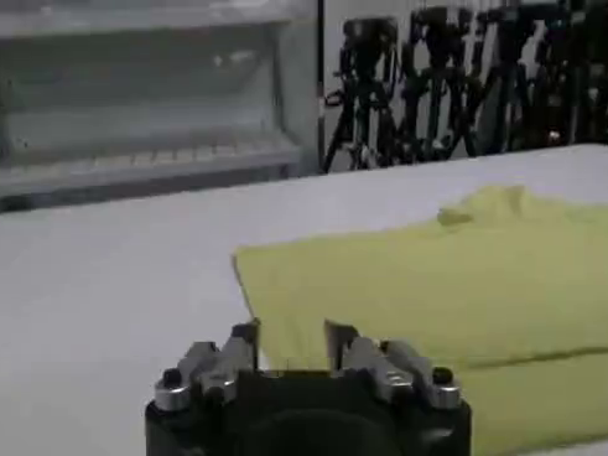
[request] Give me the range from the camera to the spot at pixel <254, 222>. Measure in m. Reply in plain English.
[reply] The picture puts the spot at pixel <254, 222> at a depth of 0.553 m.
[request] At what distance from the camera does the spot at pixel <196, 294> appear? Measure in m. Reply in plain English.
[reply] From the look of it, the spot at pixel <196, 294> is 0.399 m from the camera.
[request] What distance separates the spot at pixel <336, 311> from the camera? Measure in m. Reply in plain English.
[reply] Along the camera's viewing axis, the spot at pixel <336, 311> is 0.369 m out.
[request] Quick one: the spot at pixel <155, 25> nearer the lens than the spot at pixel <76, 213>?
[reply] no
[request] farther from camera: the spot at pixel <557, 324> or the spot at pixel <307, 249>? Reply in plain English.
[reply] Checking the spot at pixel <557, 324> against the spot at pixel <307, 249>, the farther from the camera turns out to be the spot at pixel <307, 249>.
